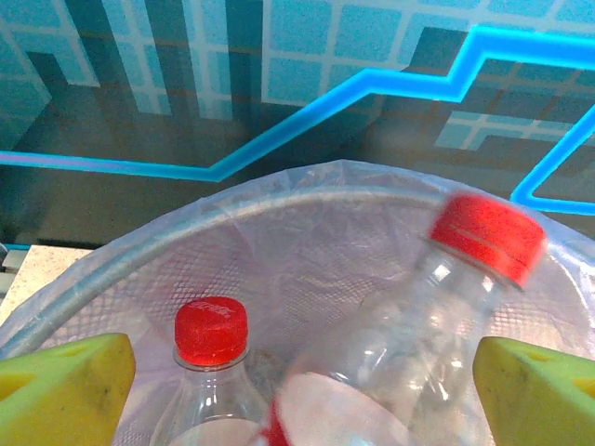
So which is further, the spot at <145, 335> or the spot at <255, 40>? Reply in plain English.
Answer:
The more distant is the spot at <255, 40>.
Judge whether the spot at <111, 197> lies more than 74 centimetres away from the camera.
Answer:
nope
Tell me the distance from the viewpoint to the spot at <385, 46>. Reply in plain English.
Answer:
Around 20.8 centimetres.
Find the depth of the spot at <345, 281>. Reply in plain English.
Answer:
18.5 centimetres.
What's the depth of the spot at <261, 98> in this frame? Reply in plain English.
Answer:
Maybe 24.1 centimetres.
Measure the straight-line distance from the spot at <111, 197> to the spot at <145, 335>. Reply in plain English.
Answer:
Around 24.5 centimetres.
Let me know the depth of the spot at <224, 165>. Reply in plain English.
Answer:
Estimated at 29.7 centimetres.
